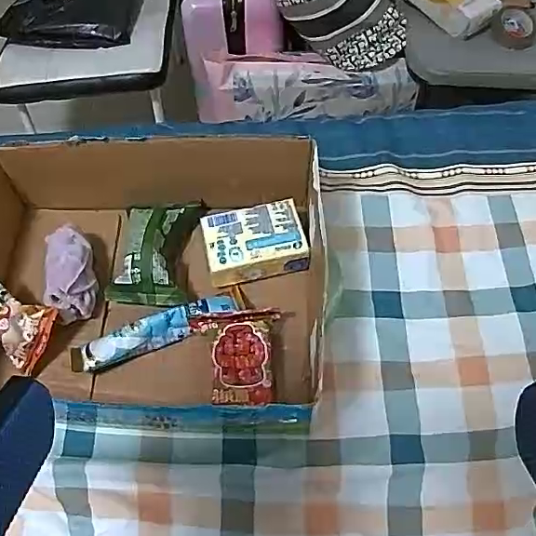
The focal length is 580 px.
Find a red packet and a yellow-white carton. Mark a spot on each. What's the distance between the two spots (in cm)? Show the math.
Red packet: pixel (241, 357), depth ≈ 48.8 cm
Yellow-white carton: pixel (256, 241), depth ≈ 53.3 cm
Offset across the image ≈ 10.0 cm
Depth offset = 53.3 - 48.8 = 4.5 cm
Straight-line distance = sqrt(offset across the image^2 + depth offset^2) = sqrt(10.0^2 + 4.5^2) = 11.0 cm
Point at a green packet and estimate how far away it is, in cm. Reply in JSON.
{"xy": [150, 241], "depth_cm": 53.7}
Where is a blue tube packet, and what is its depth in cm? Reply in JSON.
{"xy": [153, 329], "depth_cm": 51.1}
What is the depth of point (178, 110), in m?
1.614
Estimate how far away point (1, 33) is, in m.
1.207
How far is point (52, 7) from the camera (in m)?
1.216
